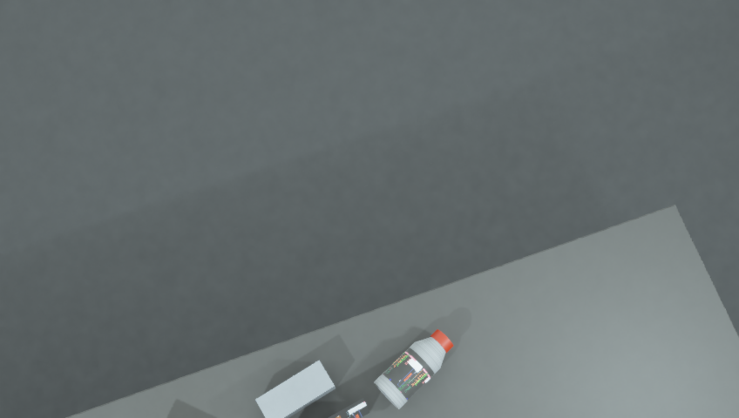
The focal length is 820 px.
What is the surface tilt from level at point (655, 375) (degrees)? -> 0
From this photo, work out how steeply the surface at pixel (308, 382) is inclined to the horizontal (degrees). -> 0
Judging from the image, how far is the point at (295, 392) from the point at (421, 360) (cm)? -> 16.3
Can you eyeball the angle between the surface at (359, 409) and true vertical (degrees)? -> 13
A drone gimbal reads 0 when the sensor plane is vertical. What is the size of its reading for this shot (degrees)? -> 73
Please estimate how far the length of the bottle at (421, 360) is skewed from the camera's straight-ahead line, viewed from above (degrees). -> 47
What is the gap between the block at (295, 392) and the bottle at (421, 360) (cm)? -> 5.0
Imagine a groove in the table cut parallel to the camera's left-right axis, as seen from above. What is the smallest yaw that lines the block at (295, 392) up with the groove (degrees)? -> 32
